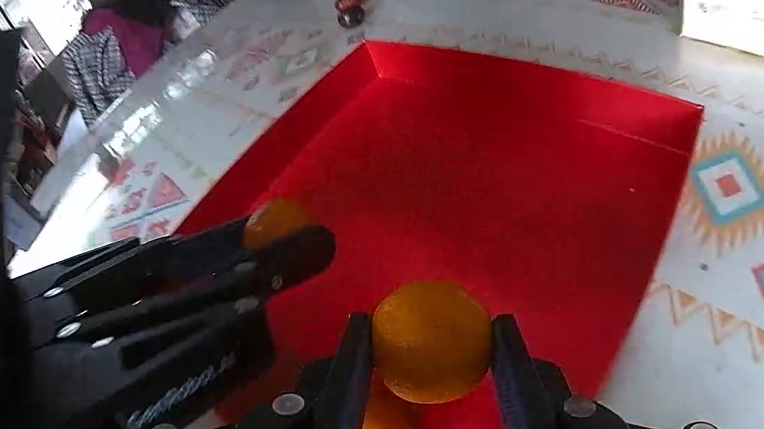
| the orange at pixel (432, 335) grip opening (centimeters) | 3.3 |
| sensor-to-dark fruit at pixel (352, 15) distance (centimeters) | 38.2 |
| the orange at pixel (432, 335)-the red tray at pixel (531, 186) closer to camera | orange |
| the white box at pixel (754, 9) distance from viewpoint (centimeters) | 20.0 |
